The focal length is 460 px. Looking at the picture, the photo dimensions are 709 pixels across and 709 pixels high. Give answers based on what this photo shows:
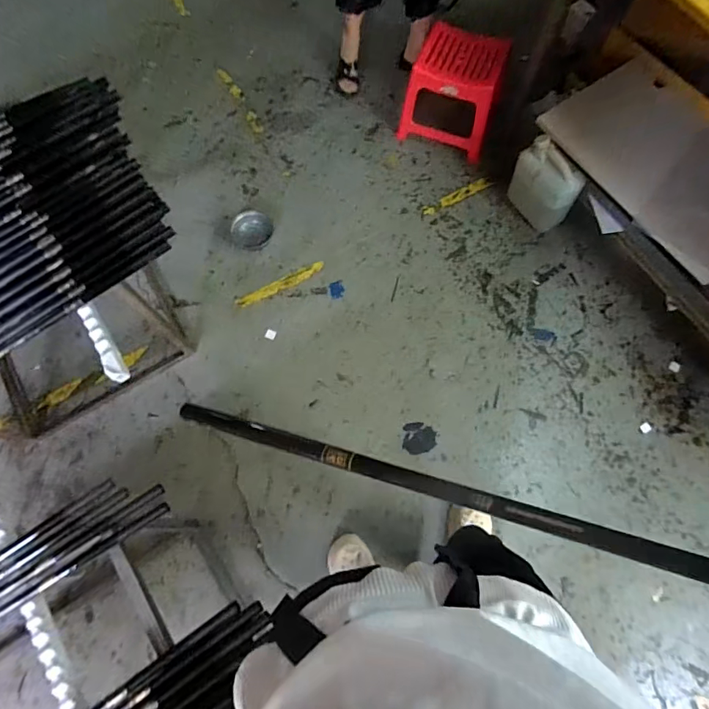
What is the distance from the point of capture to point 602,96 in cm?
133.5

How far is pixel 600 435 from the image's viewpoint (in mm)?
1278

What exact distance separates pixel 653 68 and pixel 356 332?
3.607 ft

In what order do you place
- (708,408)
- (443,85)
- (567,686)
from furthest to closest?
(443,85) → (708,408) → (567,686)

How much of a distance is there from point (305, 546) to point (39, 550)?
0.613 m

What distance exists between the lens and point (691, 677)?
41.78 inches

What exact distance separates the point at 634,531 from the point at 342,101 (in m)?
1.652

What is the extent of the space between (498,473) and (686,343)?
65.2cm

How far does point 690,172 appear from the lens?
45.69 inches

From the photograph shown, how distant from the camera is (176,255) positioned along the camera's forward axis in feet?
4.764

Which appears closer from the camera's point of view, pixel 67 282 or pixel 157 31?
pixel 67 282

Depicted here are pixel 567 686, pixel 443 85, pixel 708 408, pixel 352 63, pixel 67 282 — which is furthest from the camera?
pixel 352 63

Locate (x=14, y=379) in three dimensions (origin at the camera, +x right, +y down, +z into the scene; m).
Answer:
(-0.993, 0.072, 1.339)

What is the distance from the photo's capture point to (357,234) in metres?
1.511

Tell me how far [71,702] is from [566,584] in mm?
1064

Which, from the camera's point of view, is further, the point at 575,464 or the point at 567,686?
the point at 575,464

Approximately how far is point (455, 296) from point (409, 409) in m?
0.388

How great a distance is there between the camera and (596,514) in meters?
1.198

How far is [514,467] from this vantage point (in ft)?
4.154

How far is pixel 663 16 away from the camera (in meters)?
1.283

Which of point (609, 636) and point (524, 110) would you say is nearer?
point (609, 636)

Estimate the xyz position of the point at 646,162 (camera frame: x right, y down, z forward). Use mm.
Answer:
(786, -518, 1235)

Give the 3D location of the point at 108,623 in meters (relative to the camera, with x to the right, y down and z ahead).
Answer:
(-0.633, 0.692, 1.180)
